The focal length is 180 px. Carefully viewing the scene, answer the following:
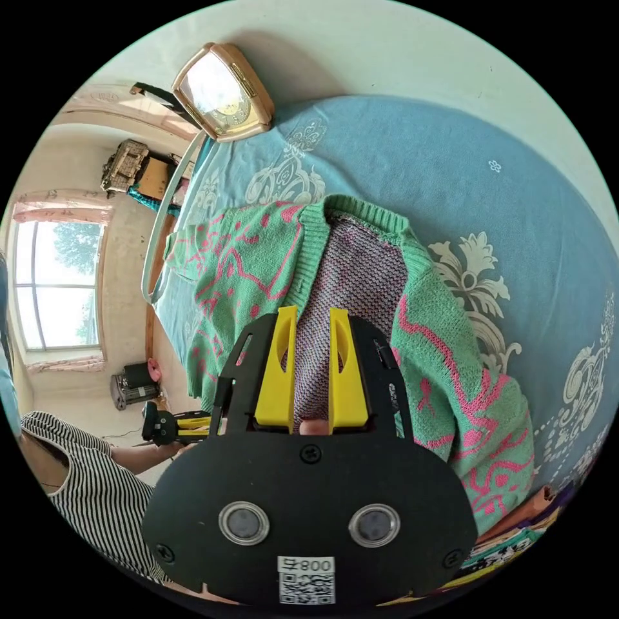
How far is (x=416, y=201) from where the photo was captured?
0.672 ft

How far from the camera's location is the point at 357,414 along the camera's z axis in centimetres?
6.1

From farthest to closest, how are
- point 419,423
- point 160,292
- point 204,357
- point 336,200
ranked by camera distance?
point 160,292
point 204,357
point 336,200
point 419,423

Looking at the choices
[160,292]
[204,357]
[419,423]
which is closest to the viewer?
[419,423]

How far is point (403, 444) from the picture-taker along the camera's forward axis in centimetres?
4.5

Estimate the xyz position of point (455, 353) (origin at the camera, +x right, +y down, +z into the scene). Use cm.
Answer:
(14.1, 3.8, 14.3)

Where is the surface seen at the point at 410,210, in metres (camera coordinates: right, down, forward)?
(0.140, -0.148, 0.211)

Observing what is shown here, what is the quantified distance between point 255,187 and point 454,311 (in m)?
0.470

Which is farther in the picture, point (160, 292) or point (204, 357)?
point (160, 292)

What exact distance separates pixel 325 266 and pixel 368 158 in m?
0.210

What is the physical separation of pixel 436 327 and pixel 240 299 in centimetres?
33.9

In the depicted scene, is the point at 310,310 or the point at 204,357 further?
the point at 204,357

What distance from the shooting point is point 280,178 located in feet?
1.074

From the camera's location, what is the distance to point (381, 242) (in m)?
0.221

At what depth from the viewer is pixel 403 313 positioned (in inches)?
7.23

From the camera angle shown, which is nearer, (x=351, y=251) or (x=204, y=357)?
(x=351, y=251)

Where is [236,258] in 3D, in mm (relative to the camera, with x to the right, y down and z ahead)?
(-162, -120, 358)

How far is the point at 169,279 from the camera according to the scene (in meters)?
0.634

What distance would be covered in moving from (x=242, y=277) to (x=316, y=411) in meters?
0.291

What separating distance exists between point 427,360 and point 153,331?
4023 mm

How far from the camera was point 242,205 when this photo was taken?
391 mm

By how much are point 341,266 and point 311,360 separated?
0.472 feet

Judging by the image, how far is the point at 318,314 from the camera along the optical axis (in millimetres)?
267
